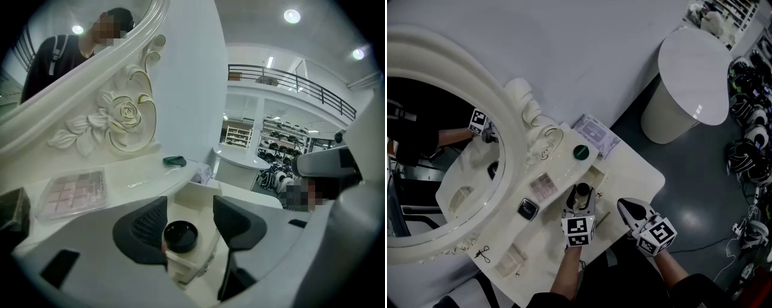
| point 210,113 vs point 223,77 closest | point 210,113 |
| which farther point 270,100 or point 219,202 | point 270,100 |
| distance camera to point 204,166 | 30.2 cm |
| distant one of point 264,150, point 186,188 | point 264,150 |
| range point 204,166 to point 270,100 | 384.9 cm |
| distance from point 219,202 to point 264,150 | 388.9 cm |
